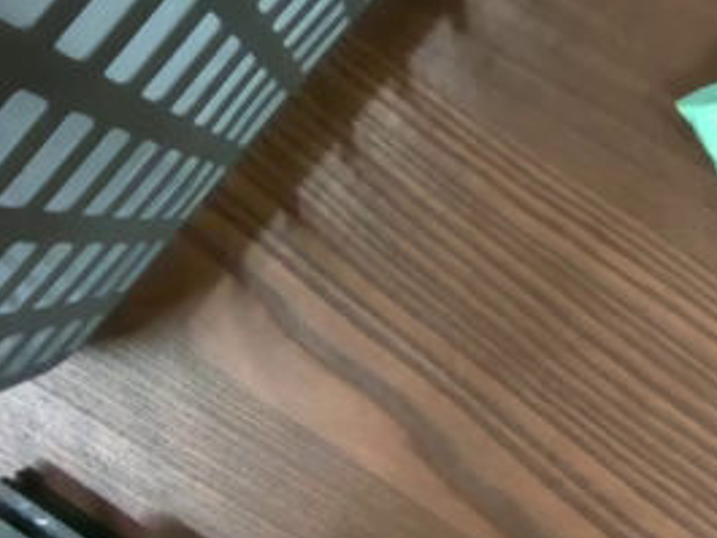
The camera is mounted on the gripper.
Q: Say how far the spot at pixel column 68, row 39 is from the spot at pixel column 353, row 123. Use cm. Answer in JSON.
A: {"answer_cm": 21.8}
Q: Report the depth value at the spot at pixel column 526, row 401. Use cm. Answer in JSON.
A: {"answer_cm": 36.7}
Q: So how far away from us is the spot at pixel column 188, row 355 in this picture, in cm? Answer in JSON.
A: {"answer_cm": 39.1}
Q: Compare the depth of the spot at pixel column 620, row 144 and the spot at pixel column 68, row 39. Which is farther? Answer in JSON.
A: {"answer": "spot at pixel column 620, row 144"}
